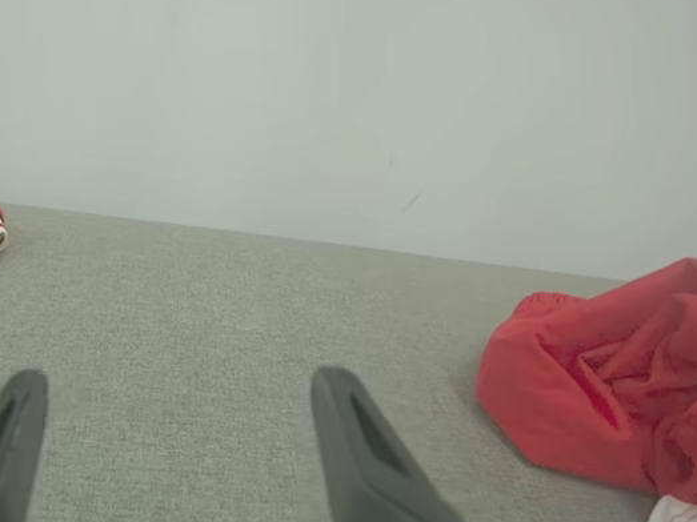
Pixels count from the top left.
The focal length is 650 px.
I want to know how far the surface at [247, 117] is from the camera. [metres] It's roughly 0.664 meters from the lens.
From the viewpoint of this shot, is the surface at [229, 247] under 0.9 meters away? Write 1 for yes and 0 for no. 1
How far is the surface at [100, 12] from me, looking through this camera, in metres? Estimated at 0.599 meters.
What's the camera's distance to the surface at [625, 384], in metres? Roughly 0.320 meters.
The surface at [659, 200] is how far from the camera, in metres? It's 0.797 meters away.
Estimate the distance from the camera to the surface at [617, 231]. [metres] I'd say 0.799 meters.
